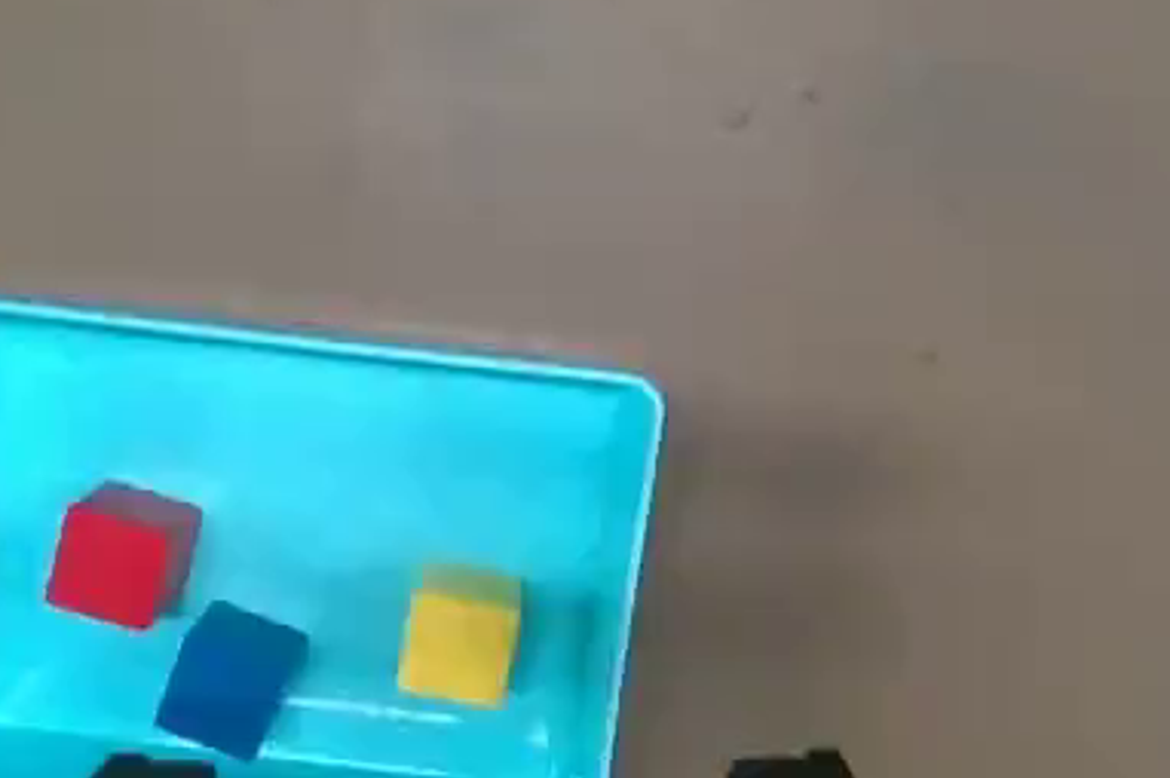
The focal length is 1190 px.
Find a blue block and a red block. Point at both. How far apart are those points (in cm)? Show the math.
Blue block: pixel (234, 669), depth ≈ 53.8 cm
Red block: pixel (127, 546), depth ≈ 52.8 cm
Offset in the image plane ≈ 7.3 cm
Depth offset = 53.8 - 52.8 = 1.0 cm
Distance = sqrt(offset in the image plane^2 + depth offset^2) = sqrt(7.3^2 + 1.0^2) = 7.4 cm
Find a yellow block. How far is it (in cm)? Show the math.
Pixel: (460, 644)
Opposite edges: (448, 698), (474, 572)
Apparent size = sqrt((474 - 448)^2 + (698 - 572)^2) = 129 px
Real size ≈ 5.9 cm
Depth = focal length * real size / apparent size = 1190 * 5.9 / 129 = 54.4 cm
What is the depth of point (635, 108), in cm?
54.5
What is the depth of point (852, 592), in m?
0.587
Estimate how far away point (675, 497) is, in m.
0.578
